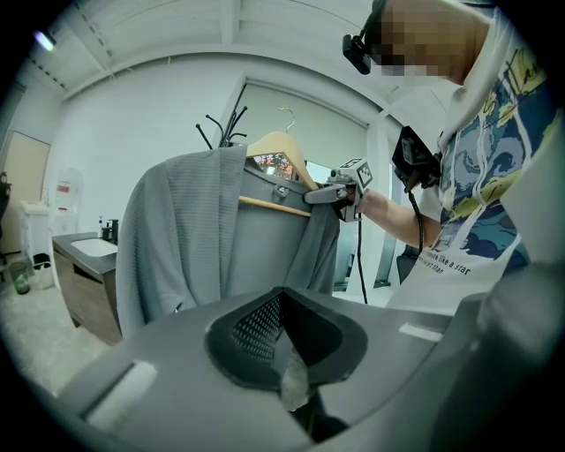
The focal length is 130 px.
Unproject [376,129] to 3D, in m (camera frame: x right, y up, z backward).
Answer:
(1.123, 1.145, -1.203)

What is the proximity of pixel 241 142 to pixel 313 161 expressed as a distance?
0.68m

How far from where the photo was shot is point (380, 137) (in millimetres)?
1201

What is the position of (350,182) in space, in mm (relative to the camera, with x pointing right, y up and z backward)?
(161, 101, -292)

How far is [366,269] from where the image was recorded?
3.922 ft

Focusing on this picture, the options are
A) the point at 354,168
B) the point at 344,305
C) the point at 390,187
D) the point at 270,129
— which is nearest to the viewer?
the point at 344,305

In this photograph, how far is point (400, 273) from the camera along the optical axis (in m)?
1.28

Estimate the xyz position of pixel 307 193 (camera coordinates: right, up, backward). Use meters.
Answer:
(0.055, 0.068, -0.289)

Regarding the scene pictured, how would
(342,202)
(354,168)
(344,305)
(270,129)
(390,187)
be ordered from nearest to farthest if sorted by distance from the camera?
(344,305) < (354,168) < (342,202) < (270,129) < (390,187)

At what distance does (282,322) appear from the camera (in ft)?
0.31

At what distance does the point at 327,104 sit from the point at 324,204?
160.9 cm

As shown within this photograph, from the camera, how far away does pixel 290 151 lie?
0.833 feet

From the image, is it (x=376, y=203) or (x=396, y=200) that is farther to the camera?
(x=396, y=200)

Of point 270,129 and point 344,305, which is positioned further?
point 270,129

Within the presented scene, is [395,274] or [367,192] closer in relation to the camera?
[367,192]

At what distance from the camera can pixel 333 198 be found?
11.48 inches

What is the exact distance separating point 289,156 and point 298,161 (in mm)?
26

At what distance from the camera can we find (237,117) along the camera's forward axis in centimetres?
59.6

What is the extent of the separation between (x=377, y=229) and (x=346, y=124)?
4.040 ft

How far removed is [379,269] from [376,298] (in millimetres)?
509

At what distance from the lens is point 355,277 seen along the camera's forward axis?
1.29 metres

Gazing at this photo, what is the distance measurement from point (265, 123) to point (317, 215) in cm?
120.9

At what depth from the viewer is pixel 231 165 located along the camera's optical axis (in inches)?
8.14
